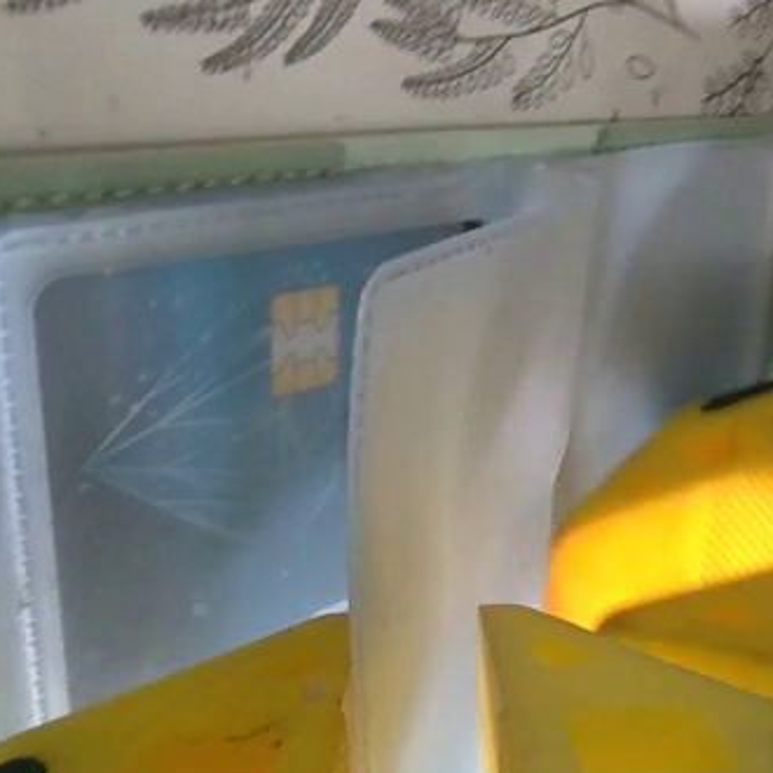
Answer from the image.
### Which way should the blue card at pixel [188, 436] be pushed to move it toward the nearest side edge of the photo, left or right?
left

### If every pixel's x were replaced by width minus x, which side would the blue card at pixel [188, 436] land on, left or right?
right

